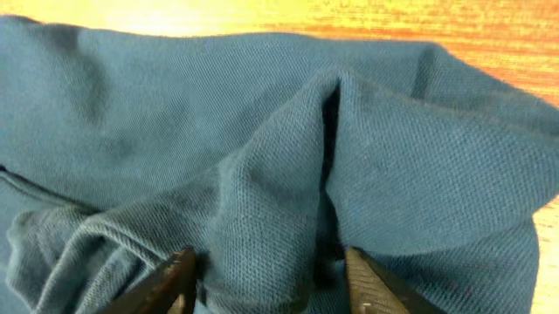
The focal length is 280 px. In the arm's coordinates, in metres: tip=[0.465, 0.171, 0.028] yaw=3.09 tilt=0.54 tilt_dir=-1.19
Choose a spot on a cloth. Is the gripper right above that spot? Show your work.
Cloth: at (268, 148)
Spot straight below the gripper: (276, 259)
Error right in the picture ≈ -0.002 m
Error up in the picture ≈ 0.037 m
Picture right, in the arm's axes = (cos(yaw), sin(yaw)) = (cos(3.09), sin(3.09)) = (-0.999, 0.052)
Picture up, in the arm's axes = (-sin(yaw), cos(yaw)) = (-0.052, -0.999)
Move = error right × picture right + error up × picture up = -0.002 × (-0.999, 0.052) + 0.037 × (-0.052, -0.999) = (0.000, -0.037) m
Target = tip + move = (0.465, 0.171) + (0.000, -0.037) = (0.465, 0.134) m
Distance to move = √(0.000² + (-0.037)²) = 0.037 m
Lined up (within 0.02 m)? 0.037 ≥ 0.02, so no
